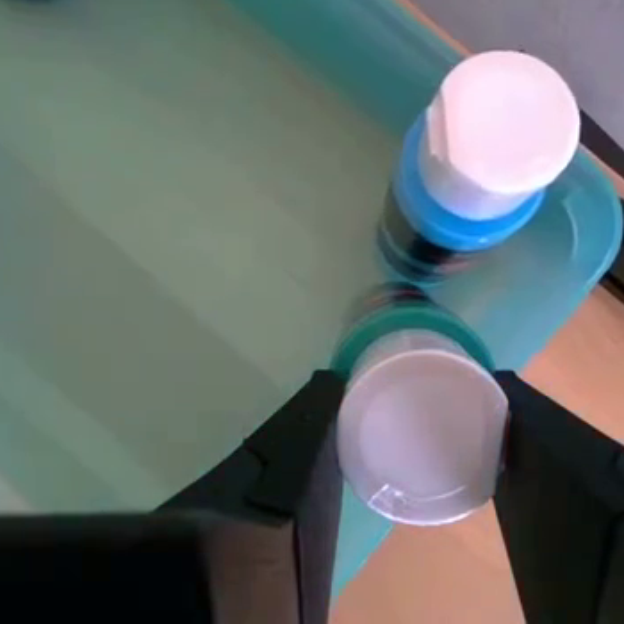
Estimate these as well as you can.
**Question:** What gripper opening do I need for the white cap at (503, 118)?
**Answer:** 29 millimetres.

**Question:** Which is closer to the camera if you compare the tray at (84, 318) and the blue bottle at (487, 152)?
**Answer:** The blue bottle.

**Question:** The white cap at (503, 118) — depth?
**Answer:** 96 millimetres.

